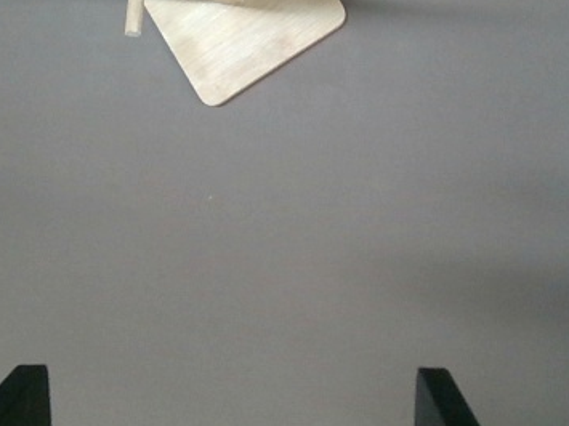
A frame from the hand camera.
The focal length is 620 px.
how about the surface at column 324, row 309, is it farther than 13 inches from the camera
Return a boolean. true
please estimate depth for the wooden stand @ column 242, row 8 57.0 centimetres
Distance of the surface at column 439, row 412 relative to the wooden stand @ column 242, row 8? 50.1 centimetres
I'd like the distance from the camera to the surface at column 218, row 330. 63.7 centimetres
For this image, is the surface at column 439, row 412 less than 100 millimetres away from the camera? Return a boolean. false
